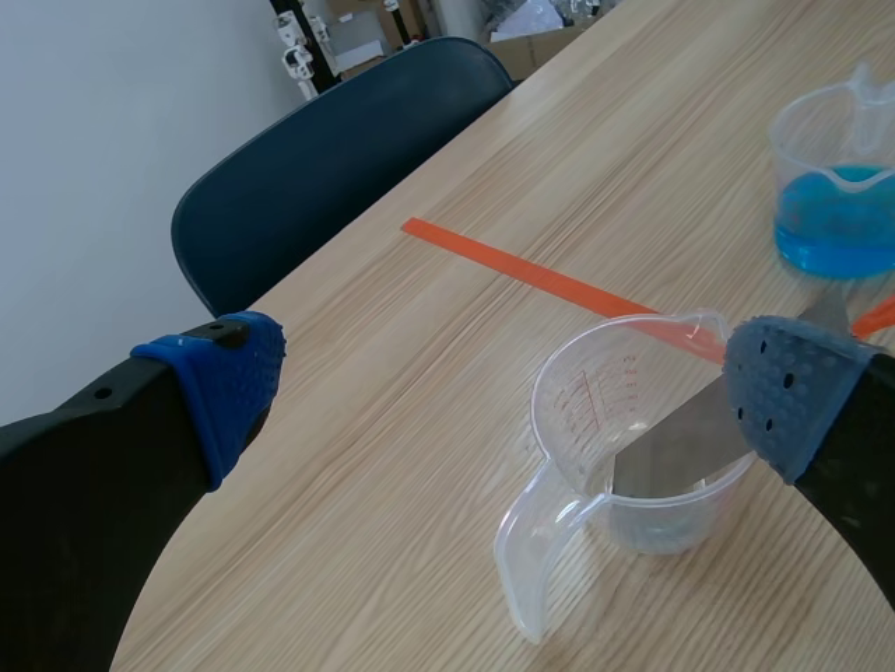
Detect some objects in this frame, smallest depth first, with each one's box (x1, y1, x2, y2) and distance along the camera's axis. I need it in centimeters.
clear plastic measuring cup: [495, 311, 754, 641]; 28.0 cm
clear plastic measuring cup: [769, 64, 895, 277]; 34.8 cm
orange strip: [403, 218, 724, 364]; 38.3 cm
dark blue chair: [172, 38, 513, 316]; 58.5 cm
cardboard box: [481, 18, 596, 80]; 209.1 cm

